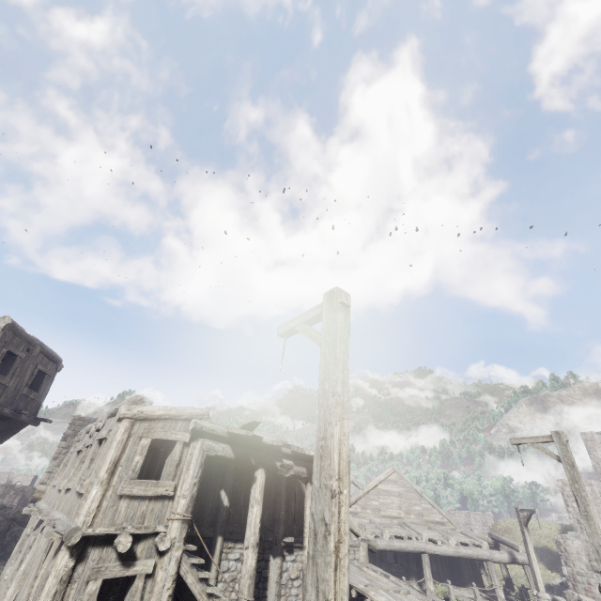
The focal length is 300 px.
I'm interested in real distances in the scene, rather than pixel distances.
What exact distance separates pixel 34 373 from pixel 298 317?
1564 centimetres

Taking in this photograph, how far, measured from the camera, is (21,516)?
56.7 ft

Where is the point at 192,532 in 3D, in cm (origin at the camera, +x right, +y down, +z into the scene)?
(-345, 740, 957)

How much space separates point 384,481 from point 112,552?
18.6 metres

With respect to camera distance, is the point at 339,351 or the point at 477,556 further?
the point at 477,556

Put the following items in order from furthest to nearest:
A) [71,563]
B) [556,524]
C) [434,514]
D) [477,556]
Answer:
1. [556,524]
2. [434,514]
3. [477,556]
4. [71,563]

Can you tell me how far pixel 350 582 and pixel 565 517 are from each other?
4129 inches

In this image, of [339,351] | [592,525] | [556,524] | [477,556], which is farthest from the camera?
[556,524]

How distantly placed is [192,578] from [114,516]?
2.53m

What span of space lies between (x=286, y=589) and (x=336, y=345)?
11.9 meters

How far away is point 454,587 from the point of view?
1805 cm

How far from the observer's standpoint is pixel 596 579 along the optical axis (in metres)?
17.2

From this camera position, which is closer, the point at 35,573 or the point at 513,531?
the point at 35,573

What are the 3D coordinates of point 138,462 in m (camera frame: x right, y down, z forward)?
(-4.18, 4.18, 7.76)

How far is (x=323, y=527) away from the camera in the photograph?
9.47 feet

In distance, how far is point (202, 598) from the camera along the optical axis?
7.37 m

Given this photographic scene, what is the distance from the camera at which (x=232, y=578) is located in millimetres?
9789

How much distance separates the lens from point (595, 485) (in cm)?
2530

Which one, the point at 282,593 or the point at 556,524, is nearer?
the point at 282,593

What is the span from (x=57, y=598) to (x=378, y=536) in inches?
634

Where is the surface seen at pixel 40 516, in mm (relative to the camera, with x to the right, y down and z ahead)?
(-7824, 6522, 9055)

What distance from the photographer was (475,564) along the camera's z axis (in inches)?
741

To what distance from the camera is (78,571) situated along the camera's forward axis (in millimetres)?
6340
